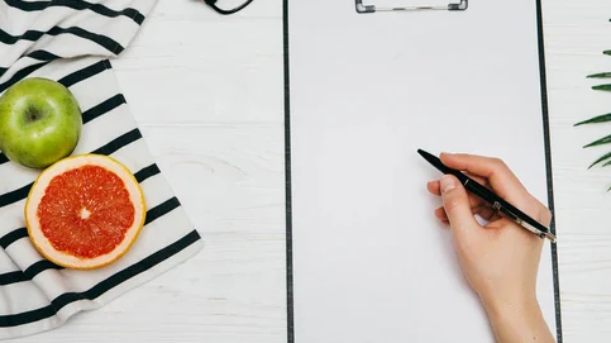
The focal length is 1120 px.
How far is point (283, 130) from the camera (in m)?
0.958
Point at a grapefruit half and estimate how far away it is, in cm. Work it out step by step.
Pixel: (85, 212)
Opposite edges: (29, 237), (138, 185)
Span in pixels = √((138 - 29)² + (237 - 185)²) = 121 px
Real span ≈ 9.8 cm
Distance from the camera = focal length · real span / span in pixels = 1120 · 9.8 / 121 = 90.7 cm
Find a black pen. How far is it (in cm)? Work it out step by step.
Pixel: (492, 199)
Opposite edges: (419, 151), (554, 241)
Span in pixels = √((554 - 419)² + (241 - 151)²) = 162 px
Real span ≈ 12.9 cm
Distance from the camera = focal length · real span / span in pixels = 1120 · 12.9 / 162 = 89.2 cm
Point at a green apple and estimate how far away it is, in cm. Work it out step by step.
Pixel: (37, 123)
Opposite edges: (6, 156), (67, 89)
Span in pixels = √((67 - 6)² + (156 - 89)²) = 91 px
Real span ≈ 7.3 cm
Distance from the camera = focal length · real span / span in pixels = 1120 · 7.3 / 91 = 89.8 cm
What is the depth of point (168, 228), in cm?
94.0
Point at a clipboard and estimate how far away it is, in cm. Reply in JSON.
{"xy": [375, 167], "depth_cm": 95.3}
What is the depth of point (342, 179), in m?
0.951
